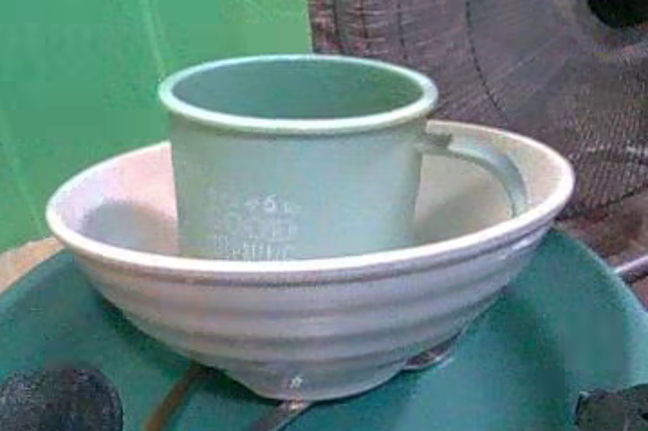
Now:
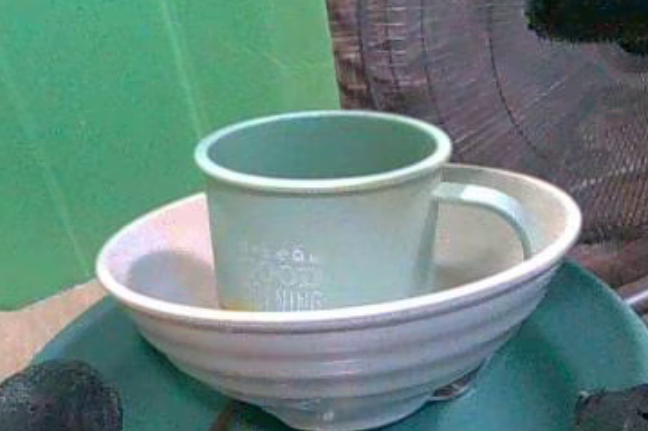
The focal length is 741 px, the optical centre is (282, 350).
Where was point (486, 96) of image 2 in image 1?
[460, 65]
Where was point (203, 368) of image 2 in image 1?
[162, 325]
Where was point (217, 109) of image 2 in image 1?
[183, 51]
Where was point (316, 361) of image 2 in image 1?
[289, 319]
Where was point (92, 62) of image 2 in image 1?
out of view
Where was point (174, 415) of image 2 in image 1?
[129, 379]
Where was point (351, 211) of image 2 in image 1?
[330, 158]
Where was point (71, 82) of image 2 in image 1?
[24, 17]
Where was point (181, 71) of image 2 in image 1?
[145, 13]
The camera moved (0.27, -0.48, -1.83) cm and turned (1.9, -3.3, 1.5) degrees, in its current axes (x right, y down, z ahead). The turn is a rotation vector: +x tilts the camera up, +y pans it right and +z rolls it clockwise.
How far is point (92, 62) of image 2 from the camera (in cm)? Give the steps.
Match in image 1: out of view, so can't triangulate
Estimated depth ≈ 34.4 cm
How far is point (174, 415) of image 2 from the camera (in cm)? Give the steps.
Match in image 1: (129, 379)
Lens distortion: small
Corrected for the turn = (129, 379) rotated by (-1.9, 3.3, -1.5) degrees = (174, 407)
Parallax in y = 407 − 415 = -8 px, too small to triangulate
Estimated depth ≈ 27.2 cm
